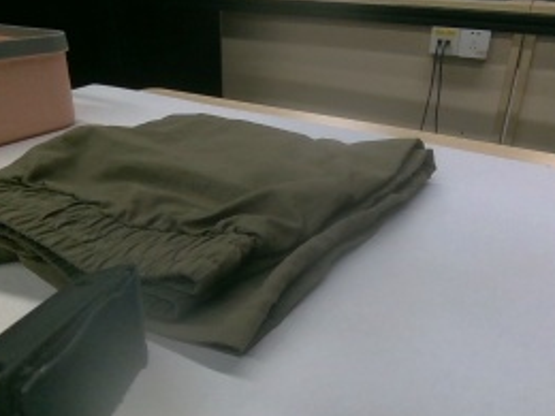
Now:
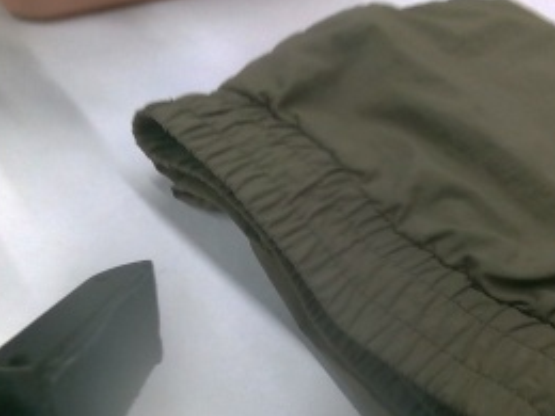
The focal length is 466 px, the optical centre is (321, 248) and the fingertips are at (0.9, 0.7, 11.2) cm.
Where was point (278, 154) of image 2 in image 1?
[29, 200]
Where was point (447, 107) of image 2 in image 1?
[153, 160]
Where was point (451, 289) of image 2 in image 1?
[164, 238]
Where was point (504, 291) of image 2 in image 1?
[197, 229]
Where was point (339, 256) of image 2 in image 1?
[85, 243]
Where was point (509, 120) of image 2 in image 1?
[199, 161]
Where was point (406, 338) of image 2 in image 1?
[133, 263]
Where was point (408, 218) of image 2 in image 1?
[134, 218]
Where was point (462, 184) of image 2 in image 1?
[169, 194]
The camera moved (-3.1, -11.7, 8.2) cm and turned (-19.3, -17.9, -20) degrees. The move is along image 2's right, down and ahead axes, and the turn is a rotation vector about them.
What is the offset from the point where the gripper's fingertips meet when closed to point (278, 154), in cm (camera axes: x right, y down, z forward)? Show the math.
Same point in image 1: (29, 200)
Lens distortion: small
Corrected for the turn = (29, 200) rotated by (19.3, 17.9, 20) degrees = (239, -27)
Disparity in y = -27 - 154 = -181 px
Pixels from centre = -27 - 248 = -275 px
Depth = (focal length × move down - pixels from centre × move ahead) / disparity = (466 × (-11.7) - (-275) × 8.2) / (-181) = (-5452.2 - (-2255)) / (-181) = -3197.2 / (-181) = 17.7 cm
Right of the camera = (x - centre x) × depth / focal length = (278 - 321) × 17.7 / 466 = -1.6 cm
Down from the camera = (y - centre y) × depth / focal length = (154 - 248) × 17.7 / 466 = -3.6 cm
From the fingertips = (right, down, depth) - fingertips = (-1.6, -3.6, 17.7) - (0.9, 0.7, 11.2) = (-2.5, -4.3, 6.5) cm
Would closing now pinch that exact spot? no
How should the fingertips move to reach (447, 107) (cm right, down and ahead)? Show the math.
Same point in image 1: (153, 160)
Lens distortion: small
Corrected for the turn = (153, 160) rotated by (19.3, 17.9, 20) degrees = (363, -43)
Disparity in y = -43 - 107 = -150 px
Pixels from centre = -43 - 248 = -291 px
Depth = (focal length × move down - pixels from centre × move ahead) / disparity = (466 × (-11.7) - (-291) × 8.2) / (-150) = (-5452.2 - (-2386.2)) / (-150) = -3066 / (-150) = 20.4 cm
Right of the camera = (x - centre x) × depth / focal length = (447 - 321) × 20.4 / 466 = 5.5 cm
Down from the camera = (y - centre y) × depth / focal length = (107 - 248) × 20.4 / 466 = -6.2 cm
From the fingertips = (right, down, depth) - fingertips = (5.5, -6.2, 20.4) - (0.9, 0.7, 11.2) = (4.6, -6.9, 9.2) cm
Would closing now pinch that exact spot? no
